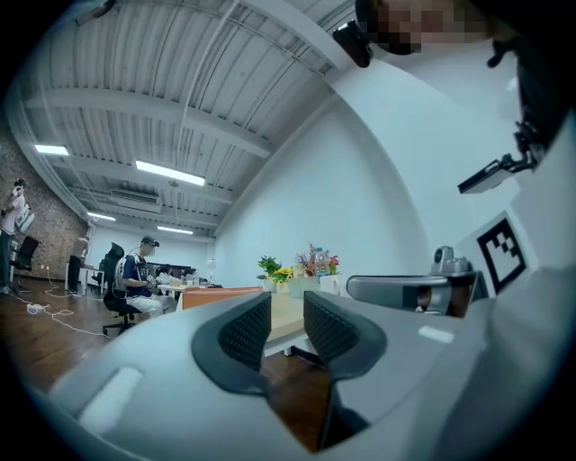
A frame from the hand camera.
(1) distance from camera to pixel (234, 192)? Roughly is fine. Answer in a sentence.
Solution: The range from the camera to pixel (234, 192) is 343 cm.
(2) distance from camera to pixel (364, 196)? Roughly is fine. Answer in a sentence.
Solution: The range from the camera to pixel (364, 196) is 100 cm.
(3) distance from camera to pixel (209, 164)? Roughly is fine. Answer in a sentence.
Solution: The range from the camera to pixel (209, 164) is 244 cm.
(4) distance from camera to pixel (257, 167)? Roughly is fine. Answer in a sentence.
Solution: The range from the camera to pixel (257, 167) is 243 cm.
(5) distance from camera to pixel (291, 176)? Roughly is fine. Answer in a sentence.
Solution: The range from the camera to pixel (291, 176) is 180 cm.
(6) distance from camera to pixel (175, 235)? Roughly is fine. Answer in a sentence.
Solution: The range from the camera to pixel (175, 235) is 424 cm.
